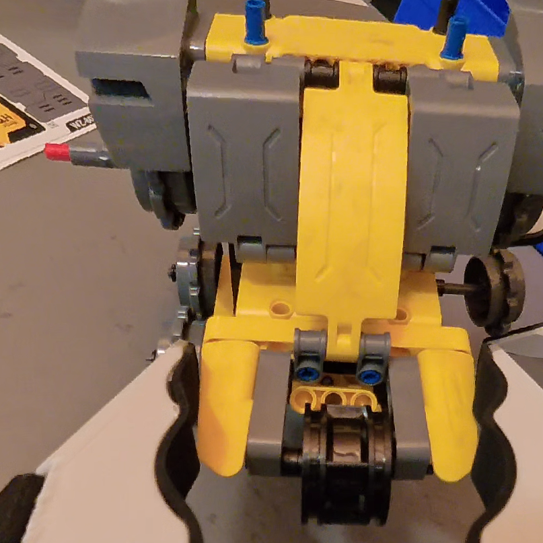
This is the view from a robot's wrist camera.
what is distance of the yellow-and-grey brick vehicle seen at (339, 207) to the camera
Use mm. No need to be exact. Just the number.
Answer:
123
Quick one: depth of the point at (79, 459) (mm)? No need to be exact. Just the number.
Answer:
93
Give the depth of the point at (429, 46) relative to the camera. Use mm. No need to be exact. Just the number.
Answer:
139
